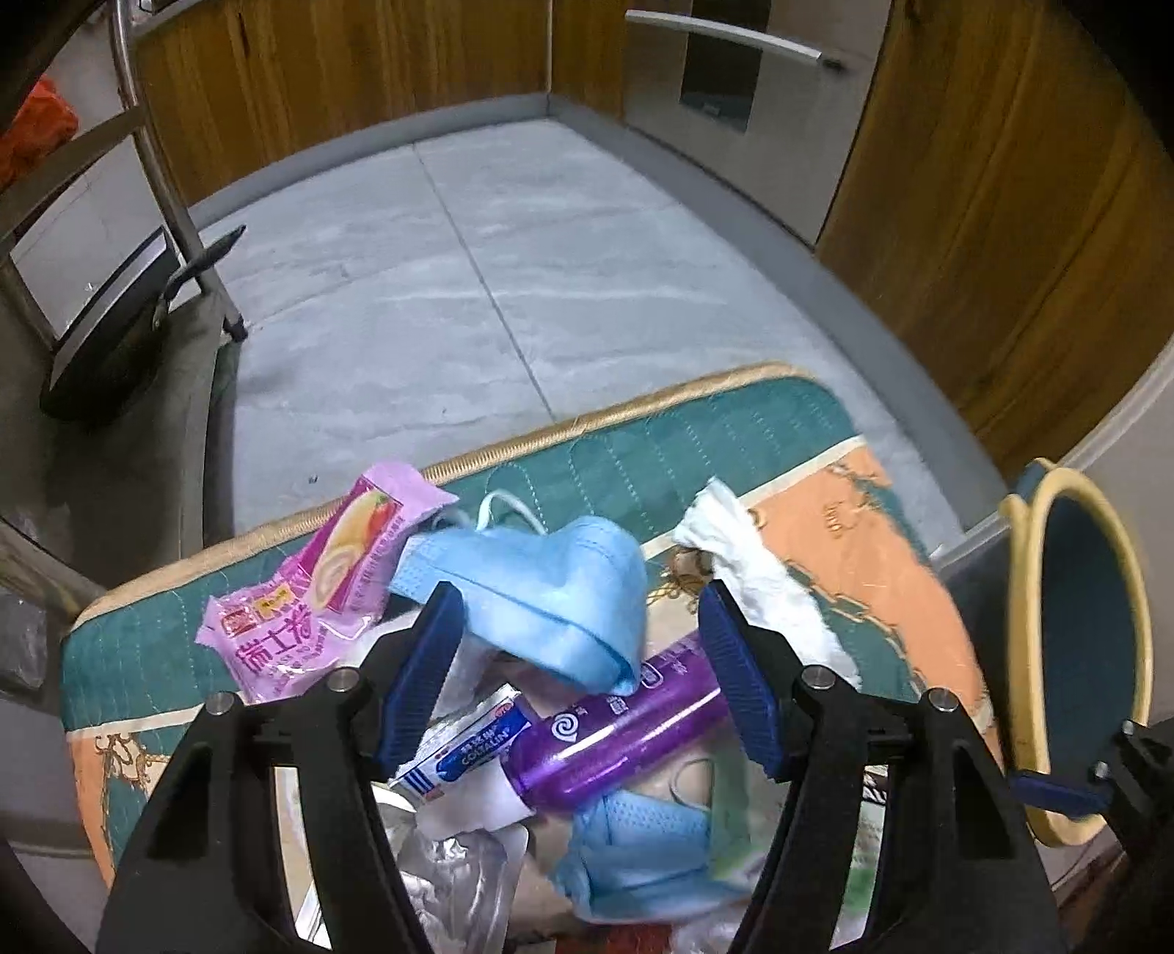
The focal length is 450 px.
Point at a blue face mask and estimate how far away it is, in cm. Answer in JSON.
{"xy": [560, 601], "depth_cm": 12.0}
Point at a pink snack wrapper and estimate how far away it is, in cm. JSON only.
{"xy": [279, 634], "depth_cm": 13.4}
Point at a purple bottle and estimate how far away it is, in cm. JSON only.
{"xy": [585, 750], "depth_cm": 11.8}
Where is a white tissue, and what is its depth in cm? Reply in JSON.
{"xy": [715, 525], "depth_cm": 15.8}
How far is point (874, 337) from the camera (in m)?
0.498
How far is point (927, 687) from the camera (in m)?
0.142
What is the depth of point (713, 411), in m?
0.212
